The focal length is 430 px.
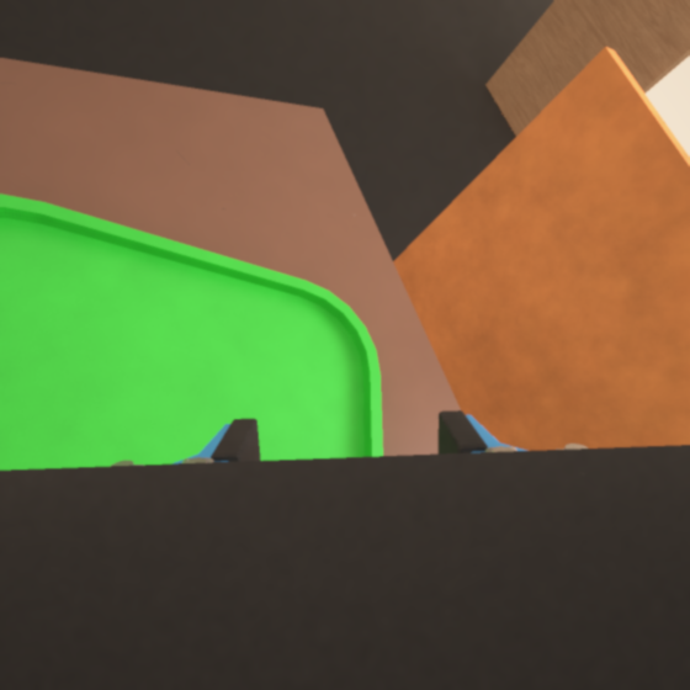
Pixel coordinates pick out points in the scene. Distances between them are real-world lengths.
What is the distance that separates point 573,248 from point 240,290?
435mm

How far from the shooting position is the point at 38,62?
1116 millimetres

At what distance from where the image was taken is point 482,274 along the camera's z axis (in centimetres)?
63.4

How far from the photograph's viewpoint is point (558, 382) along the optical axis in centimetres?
56.7

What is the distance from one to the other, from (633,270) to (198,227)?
0.455 metres

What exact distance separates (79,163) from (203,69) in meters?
1.412

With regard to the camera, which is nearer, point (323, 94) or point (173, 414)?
point (173, 414)

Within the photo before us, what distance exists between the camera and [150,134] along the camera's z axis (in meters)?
0.281

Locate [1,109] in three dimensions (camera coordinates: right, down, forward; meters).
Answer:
(-0.190, -0.131, 0.241)

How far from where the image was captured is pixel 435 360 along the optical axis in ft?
1.042

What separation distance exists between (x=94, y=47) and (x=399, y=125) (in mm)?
1100

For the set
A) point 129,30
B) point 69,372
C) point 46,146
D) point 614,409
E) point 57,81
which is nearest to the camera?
point 69,372

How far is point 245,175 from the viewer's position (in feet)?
1.001

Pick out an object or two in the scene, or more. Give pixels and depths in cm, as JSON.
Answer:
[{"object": "tray", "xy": [168, 350], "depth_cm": 22.6}]

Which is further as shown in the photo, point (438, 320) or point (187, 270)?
point (438, 320)

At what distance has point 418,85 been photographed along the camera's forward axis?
2016 millimetres

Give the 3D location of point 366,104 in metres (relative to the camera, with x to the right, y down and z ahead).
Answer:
(0.087, -0.969, 1.749)

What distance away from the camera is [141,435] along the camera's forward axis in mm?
204
